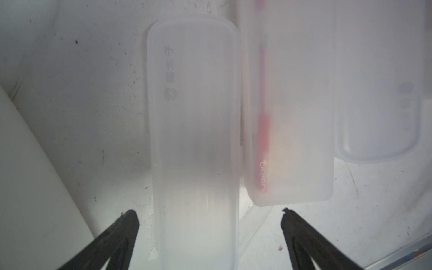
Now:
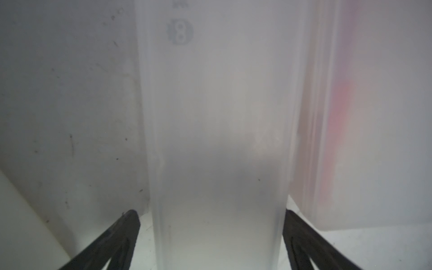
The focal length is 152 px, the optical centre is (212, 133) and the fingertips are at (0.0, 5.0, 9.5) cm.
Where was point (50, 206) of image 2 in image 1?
[83, 200]
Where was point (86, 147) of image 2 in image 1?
[112, 158]
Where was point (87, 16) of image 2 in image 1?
[119, 82]
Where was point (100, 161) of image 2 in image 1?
[120, 167]
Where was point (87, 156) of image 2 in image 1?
[112, 164]
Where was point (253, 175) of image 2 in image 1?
[217, 170]
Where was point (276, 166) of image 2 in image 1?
[230, 165]
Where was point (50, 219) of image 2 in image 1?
[82, 211]
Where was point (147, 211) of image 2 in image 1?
[149, 203]
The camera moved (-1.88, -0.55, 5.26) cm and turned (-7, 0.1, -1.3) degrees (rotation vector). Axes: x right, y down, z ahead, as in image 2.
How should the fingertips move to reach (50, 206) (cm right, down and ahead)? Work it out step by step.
Same point in image 1: (83, 200)
Lens distortion: small
With the camera's turn undone = (83, 200) rotated by (7, -0.1, 1.3) degrees = (87, 176)
Parallax in x = 87 - 50 = 37 px
Pixels from centre = 87 - 212 = -125 px
Depth = (focal length * move right - pixels from centre * move ahead) / parallax = (152 * (-1.88) - (-125) * 5.26) / 37 = (-285.76 - (-657.5)) / 37 = 371.74 / 37 = 10.0 cm
Right of the camera: about -10.8 cm
Down from the camera: about 4.6 cm
From the fingertips = (right, down, depth) - fingertips = (-10.8, 4.6, 10.0) - (0.0, 5.0, 9.5) = (-10.8, -0.4, 0.5) cm
Between the fingers? no
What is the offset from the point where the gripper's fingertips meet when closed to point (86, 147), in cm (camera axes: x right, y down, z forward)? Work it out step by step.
Same point in image 1: (112, 158)
Lens distortion: small
With the camera's turn undone = (112, 158) rotated by (7, -0.1, 1.3) degrees = (112, 137)
Parallax in x = 112 - 86 = 26 px
Pixels from centre = 112 - 212 = -100 px
Depth = (focal length * move right - pixels from centre * move ahead) / parallax = (152 * (-1.88) - (-100) * 5.26) / 26 = (-285.76 - (-526)) / 26 = 240.24 / 26 = 9.2 cm
Right of the camera = (x - centre x) * depth / focal length = (86 - 212) * 9.2 / 152 = -7.6 cm
Down from the camera = (y - centre y) * depth / focal length = (147 - 133) * 9.2 / 152 = 0.8 cm
From the fingertips = (right, down, depth) - fingertips = (-7.6, 0.8, 9.2) - (0.0, 5.0, 9.5) = (-7.6, -4.2, -0.3) cm
Between the fingers? no
